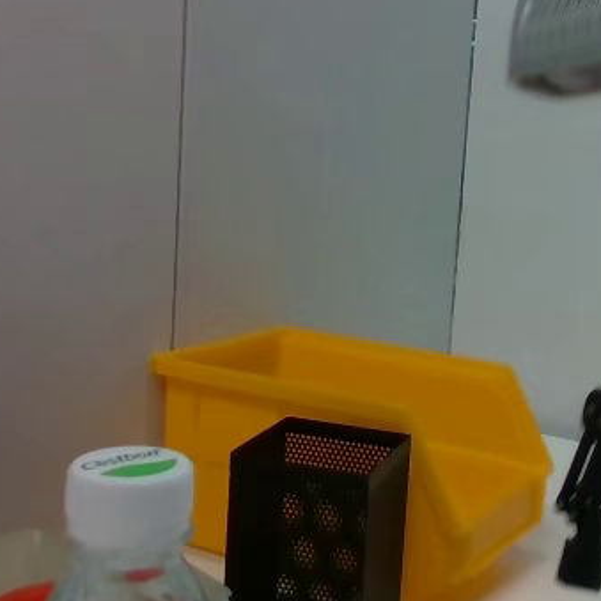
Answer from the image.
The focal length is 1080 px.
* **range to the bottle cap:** 0.266m.
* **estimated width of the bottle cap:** 0.031m.
